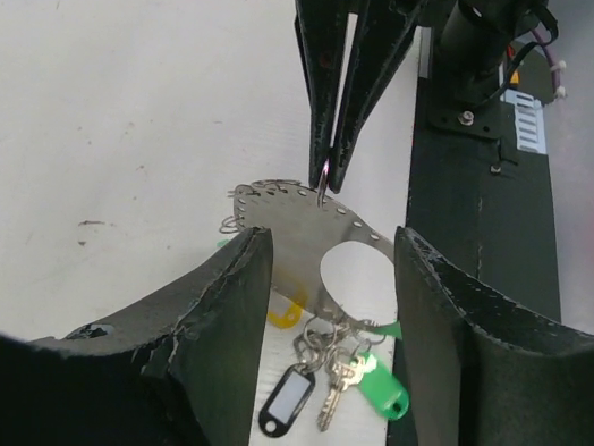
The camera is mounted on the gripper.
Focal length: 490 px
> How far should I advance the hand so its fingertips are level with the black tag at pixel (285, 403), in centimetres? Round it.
1
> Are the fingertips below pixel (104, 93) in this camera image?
yes
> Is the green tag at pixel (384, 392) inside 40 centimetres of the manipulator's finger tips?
yes
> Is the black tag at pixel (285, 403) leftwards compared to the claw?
yes
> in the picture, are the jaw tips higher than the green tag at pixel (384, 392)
yes
